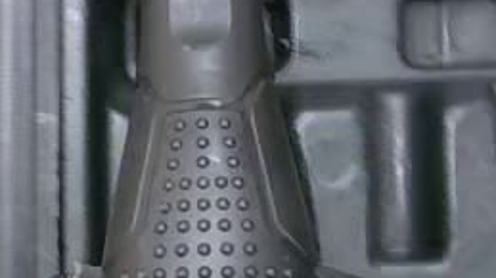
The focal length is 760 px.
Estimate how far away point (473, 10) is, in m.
0.12
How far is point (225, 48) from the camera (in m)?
0.09
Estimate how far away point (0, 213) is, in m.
0.11
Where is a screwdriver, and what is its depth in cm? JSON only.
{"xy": [211, 240], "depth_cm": 8.3}
